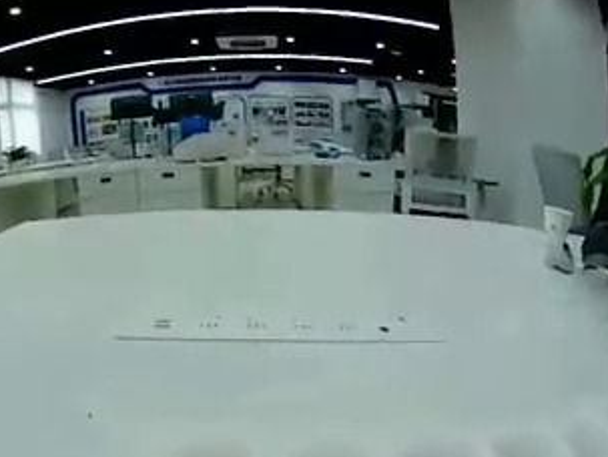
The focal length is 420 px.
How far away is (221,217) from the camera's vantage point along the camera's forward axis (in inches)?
33.36

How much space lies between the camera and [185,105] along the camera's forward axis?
5.410 meters

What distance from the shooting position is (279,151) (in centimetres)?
323.5

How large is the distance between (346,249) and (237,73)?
19.233 ft

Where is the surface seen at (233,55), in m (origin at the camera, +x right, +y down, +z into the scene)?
(-0.868, -2.594, 5.870)

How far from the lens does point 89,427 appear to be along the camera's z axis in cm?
21.5

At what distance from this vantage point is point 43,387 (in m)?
0.249

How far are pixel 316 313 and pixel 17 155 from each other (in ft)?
19.293

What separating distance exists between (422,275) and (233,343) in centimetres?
30.1

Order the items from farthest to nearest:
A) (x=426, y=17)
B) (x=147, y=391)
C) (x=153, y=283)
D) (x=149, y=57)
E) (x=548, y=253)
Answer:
(x=149, y=57)
(x=426, y=17)
(x=548, y=253)
(x=153, y=283)
(x=147, y=391)

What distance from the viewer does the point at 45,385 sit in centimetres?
25.3

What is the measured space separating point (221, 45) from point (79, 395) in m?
6.296

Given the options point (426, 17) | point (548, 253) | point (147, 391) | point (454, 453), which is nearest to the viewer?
point (454, 453)

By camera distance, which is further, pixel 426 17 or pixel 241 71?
pixel 241 71

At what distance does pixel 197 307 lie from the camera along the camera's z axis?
406mm

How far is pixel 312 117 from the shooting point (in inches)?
239.21

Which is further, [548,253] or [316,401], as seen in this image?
[548,253]

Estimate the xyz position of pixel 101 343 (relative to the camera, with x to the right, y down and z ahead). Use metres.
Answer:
(-0.172, 0.096, 0.322)

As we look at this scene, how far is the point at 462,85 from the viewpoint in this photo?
3.752 meters

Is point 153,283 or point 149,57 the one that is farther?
point 149,57

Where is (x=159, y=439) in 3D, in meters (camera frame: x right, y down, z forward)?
(-0.082, 0.123, 0.215)

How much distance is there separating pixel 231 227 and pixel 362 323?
1.376 feet

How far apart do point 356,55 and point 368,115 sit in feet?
10.983
